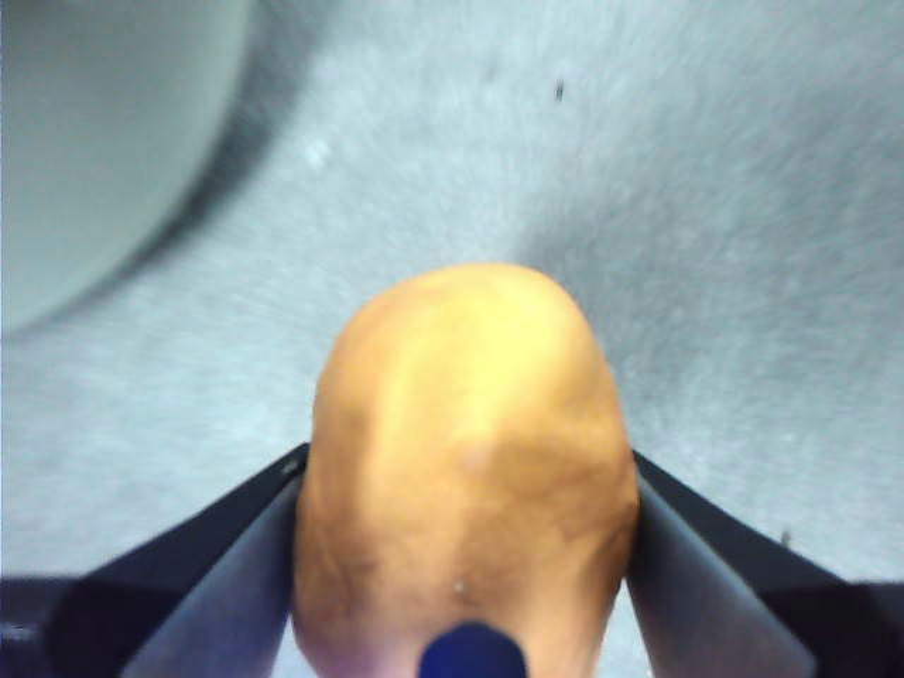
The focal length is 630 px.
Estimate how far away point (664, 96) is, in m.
0.216
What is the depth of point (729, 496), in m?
0.213
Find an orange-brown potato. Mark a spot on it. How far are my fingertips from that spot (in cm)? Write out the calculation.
Where the fingertips would meet: pixel (462, 459), depth ≈ 13.4 cm
Orange-brown potato: pixel (469, 493), depth ≈ 8.6 cm
Ahead = object depth − fingertip depth = 8.6 − 13.4 = -4.8 cm
Right of the fingertips ≈ 0.1 cm
Down from the fingertips ≈ -0.5 cm
Distance = √(ahead² + right² + down²) = √((-4.8)² + 0.1² + (-0.5)²) = 4.8 cm
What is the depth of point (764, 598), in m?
0.086
